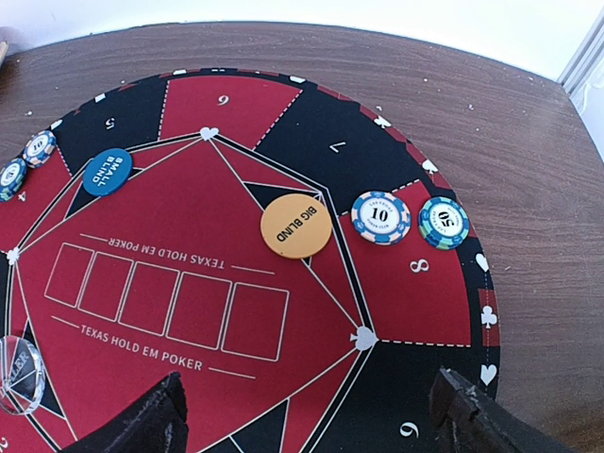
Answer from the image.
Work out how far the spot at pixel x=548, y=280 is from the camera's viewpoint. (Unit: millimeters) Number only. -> 214
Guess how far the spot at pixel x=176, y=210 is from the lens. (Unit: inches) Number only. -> 8.8
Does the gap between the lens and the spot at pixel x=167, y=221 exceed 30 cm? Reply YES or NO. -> NO
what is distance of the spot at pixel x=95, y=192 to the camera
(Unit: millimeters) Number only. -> 223
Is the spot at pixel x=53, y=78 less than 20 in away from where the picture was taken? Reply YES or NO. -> YES
